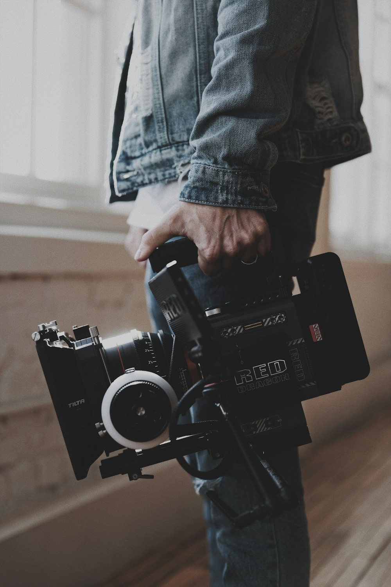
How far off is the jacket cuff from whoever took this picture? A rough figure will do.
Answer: 1.02 m
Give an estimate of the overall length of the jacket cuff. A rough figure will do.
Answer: 0.11 m
